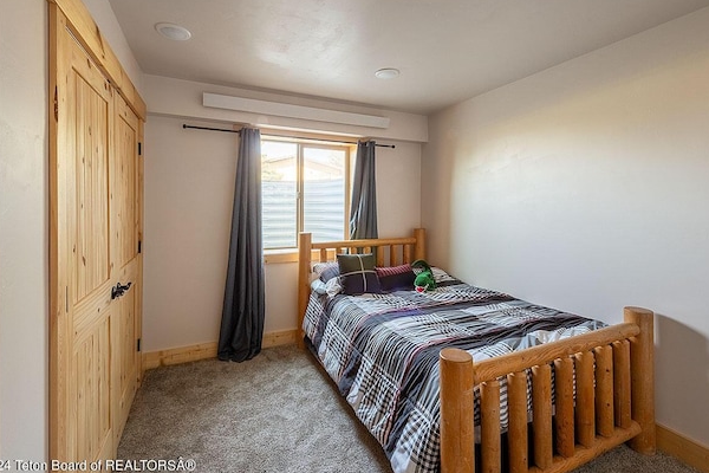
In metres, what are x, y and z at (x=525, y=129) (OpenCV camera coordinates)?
(1.34, -0.84, 2.66)

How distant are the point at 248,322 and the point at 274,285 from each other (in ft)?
1.42

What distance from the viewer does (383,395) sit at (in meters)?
1.85

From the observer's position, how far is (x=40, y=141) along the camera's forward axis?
0.99 metres

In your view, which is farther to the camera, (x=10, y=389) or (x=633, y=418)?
(x=633, y=418)

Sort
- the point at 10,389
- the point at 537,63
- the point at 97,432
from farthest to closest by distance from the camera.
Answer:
the point at 537,63, the point at 97,432, the point at 10,389

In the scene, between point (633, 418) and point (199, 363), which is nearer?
point (633, 418)

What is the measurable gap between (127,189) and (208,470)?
175 cm

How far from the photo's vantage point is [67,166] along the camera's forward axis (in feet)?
3.86

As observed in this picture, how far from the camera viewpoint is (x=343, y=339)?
2.42 meters

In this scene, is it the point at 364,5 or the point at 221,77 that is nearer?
the point at 364,5

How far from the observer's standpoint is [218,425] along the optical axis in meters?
2.06

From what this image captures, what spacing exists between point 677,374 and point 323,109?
310 centimetres

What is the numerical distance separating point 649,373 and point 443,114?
2.68 metres

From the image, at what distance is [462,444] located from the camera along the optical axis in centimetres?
132

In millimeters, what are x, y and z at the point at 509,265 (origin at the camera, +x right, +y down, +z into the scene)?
(1294, 242, 2822)

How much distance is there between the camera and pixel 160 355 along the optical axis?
2.78 meters

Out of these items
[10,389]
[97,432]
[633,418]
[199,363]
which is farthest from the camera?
[199,363]

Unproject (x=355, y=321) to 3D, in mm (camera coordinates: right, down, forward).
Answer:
(1, 605, 2392)

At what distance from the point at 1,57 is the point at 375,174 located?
2976 mm

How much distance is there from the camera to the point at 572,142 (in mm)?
2340

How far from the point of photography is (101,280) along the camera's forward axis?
5.22 feet

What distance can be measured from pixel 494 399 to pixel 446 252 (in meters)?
2.24
